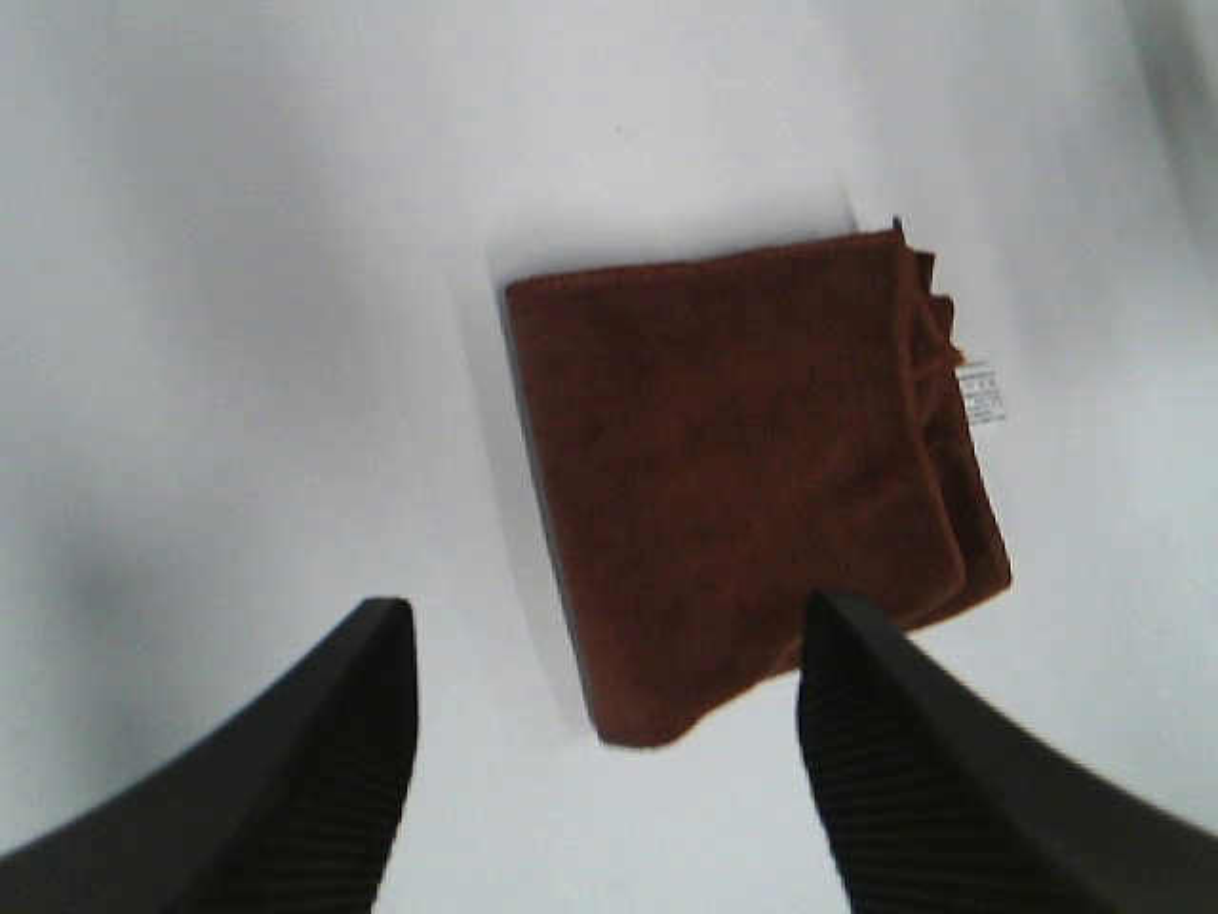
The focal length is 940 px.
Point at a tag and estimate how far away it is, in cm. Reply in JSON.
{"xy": [979, 385], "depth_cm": 36.5}
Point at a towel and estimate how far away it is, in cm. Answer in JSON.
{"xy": [746, 423], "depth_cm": 31.0}
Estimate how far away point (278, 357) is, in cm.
27.1
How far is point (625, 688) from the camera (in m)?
0.30
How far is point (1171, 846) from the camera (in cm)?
6.6
